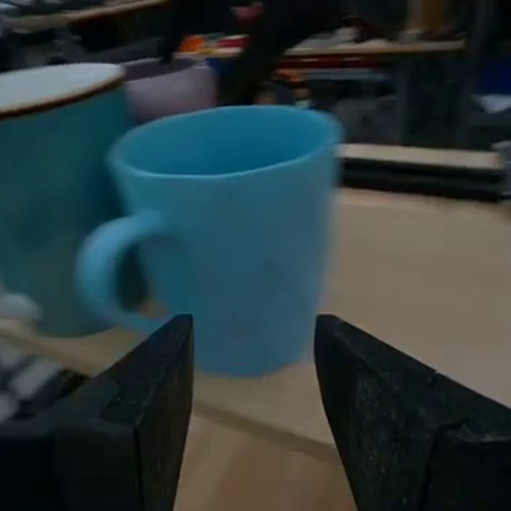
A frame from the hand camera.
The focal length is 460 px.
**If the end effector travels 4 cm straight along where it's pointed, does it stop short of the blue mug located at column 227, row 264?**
Yes.

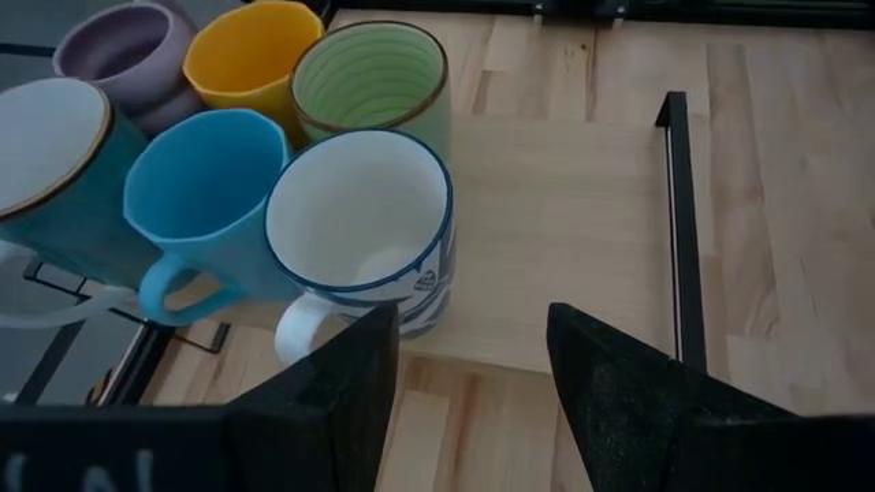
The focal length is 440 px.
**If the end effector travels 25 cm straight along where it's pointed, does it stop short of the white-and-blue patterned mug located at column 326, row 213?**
No.

